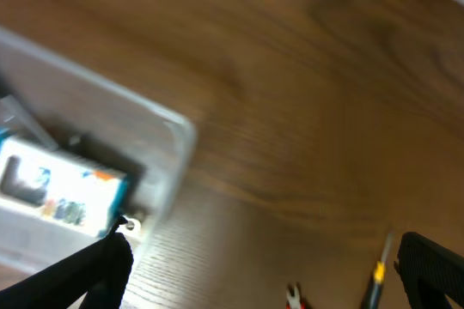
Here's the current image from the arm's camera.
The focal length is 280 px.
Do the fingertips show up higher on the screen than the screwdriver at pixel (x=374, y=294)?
Yes.
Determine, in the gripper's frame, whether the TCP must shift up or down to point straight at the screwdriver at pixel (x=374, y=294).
Down.
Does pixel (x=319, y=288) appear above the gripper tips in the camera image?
No.
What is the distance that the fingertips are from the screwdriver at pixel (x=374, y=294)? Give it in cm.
Roughly 36.2 centimetres.
